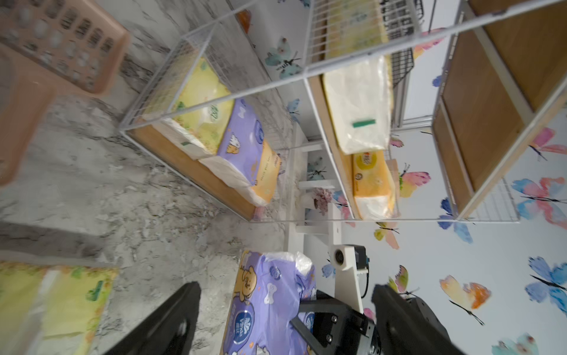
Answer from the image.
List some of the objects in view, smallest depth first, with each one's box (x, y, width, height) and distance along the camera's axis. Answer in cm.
yellow tissue pack: [325, 0, 63, 59]; 16.2 cm
yellow tissue pack: [153, 58, 81, 102]; 28.2 cm
white wire shelf rack: [119, 0, 442, 222]; 29.0 cm
yellow tissue pack: [353, 151, 43, 69]; 29.7 cm
yellow tissue pack: [235, 139, 46, 68]; 43.0 cm

